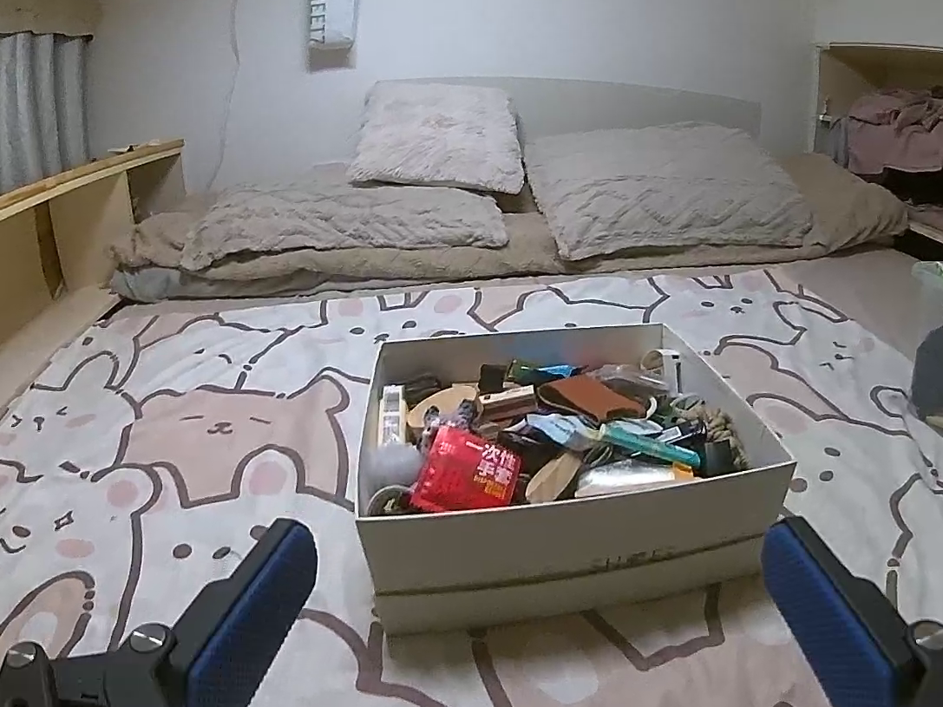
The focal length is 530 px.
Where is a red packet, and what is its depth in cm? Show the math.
Position in the image: (467, 474)
Edge pixels: (424, 462), (513, 498)
Span in the image = sqrt((513 - 424)^2 + (498 - 462)^2) = 96 px
Real span: about 6.5 cm
Distance = focal length * real span / span in the image = 530 * 6.5 / 96 = 35.9 cm
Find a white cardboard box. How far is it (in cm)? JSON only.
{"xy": [577, 551], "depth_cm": 33.8}
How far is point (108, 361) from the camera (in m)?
0.65
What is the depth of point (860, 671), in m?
0.06
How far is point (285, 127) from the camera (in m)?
1.20
